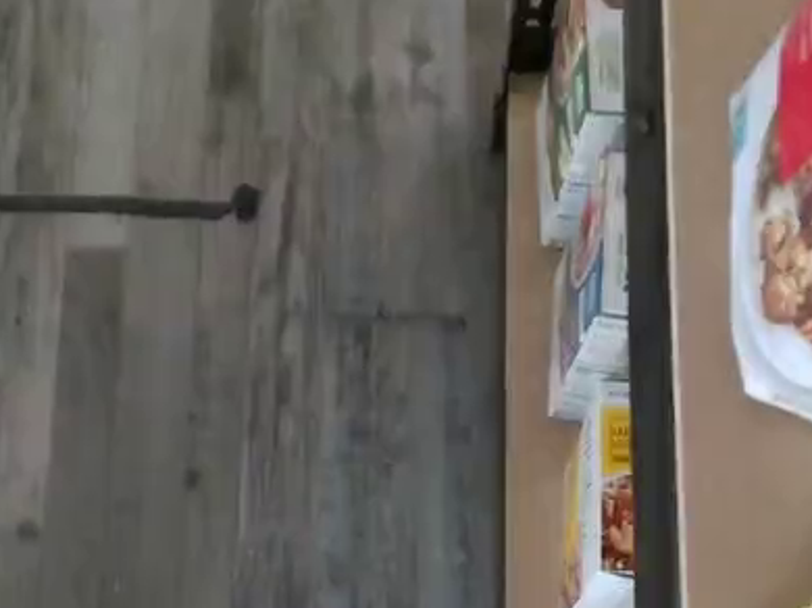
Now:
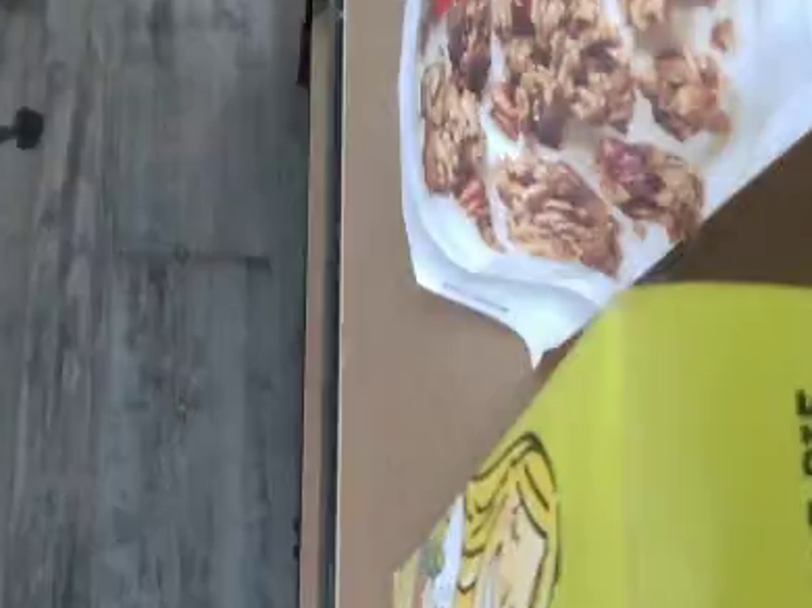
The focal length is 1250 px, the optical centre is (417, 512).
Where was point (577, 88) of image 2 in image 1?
out of view
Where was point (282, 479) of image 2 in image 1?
[481, 526]
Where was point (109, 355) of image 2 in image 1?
[320, 410]
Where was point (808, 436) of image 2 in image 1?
out of view
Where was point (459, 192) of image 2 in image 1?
[801, 324]
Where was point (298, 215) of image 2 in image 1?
[492, 276]
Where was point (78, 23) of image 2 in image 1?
[288, 105]
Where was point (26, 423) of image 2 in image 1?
[247, 475]
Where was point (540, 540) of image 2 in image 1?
out of view
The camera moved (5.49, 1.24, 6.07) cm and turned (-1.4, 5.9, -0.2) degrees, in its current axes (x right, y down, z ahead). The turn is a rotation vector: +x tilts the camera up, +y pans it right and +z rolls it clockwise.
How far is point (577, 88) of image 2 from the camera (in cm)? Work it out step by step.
Match in image 1: out of view, so can't triangulate
Depth ≈ 21.6 cm
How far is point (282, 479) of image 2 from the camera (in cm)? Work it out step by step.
Match in image 1: (481, 526)
Lens distortion: small
With the camera's turn undone = (481, 526) rotated by (1.4, -5.9, 0.2) degrees = (352, 495)
Shift in x = 352 - 282 = 70 px
Pixels from centre = 352 - 417 = -65 px
Depth = (focal length · move right - pixels from centre · move ahead) / shift = (1250 · 5.49 - (-65) · 6.07) / 70 = (6862.5 - (-394.55)) / 70 = 7257.05 / 70 = 103.7 cm
